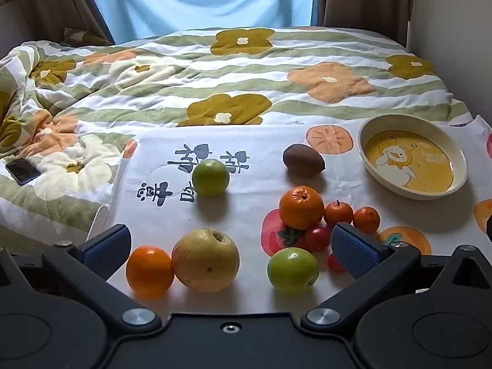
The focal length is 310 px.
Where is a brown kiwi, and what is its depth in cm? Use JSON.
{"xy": [303, 159], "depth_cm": 44.9}
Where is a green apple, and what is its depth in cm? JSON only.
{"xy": [293, 269], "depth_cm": 30.3}
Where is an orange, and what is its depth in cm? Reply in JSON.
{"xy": [149, 271], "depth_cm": 31.0}
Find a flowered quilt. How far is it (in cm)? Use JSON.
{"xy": [194, 83], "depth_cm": 109.7}
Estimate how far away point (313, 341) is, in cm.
5.5
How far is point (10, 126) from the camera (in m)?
0.854
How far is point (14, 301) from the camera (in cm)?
5.6
